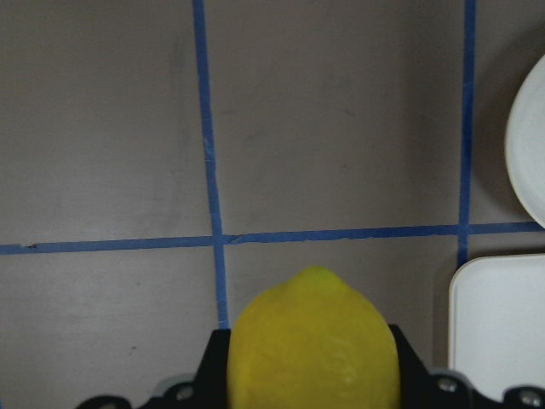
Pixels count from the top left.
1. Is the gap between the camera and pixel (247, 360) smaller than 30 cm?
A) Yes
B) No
A
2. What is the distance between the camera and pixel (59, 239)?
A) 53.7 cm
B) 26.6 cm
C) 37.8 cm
C
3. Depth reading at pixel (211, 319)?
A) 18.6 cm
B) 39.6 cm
B
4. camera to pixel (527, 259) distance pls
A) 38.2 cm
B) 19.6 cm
A
